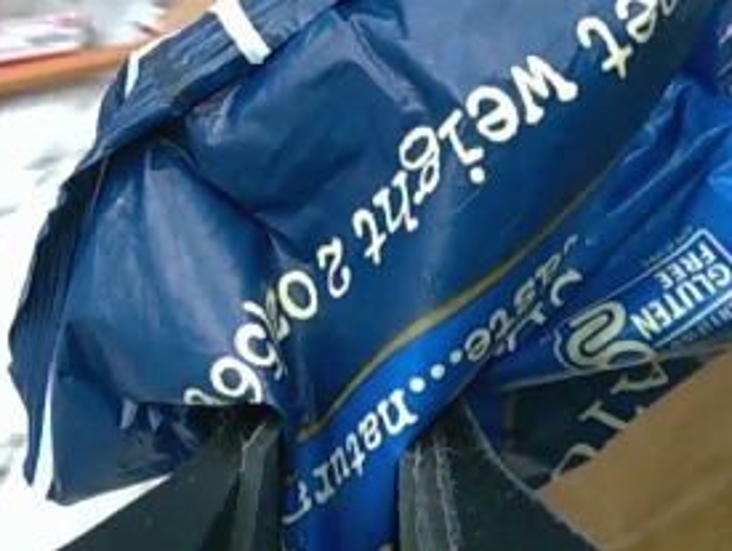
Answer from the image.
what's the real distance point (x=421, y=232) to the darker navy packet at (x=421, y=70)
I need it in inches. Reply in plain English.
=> ~0.7 in
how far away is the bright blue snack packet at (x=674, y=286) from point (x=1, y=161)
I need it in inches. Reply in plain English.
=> About 21.8 in.
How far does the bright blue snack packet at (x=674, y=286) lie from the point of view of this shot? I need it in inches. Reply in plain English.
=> The camera is 4.9 in from the bright blue snack packet at (x=674, y=286).
